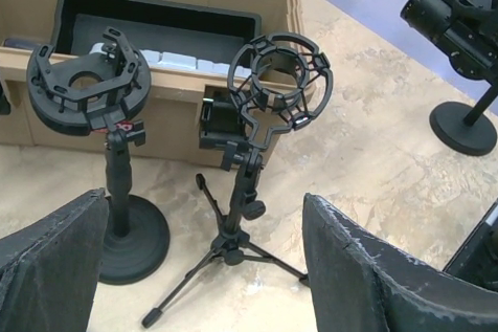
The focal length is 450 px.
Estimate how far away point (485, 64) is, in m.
0.465
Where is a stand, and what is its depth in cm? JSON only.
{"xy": [461, 126], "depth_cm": 73.1}
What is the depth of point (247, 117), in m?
0.392
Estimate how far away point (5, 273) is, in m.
0.080
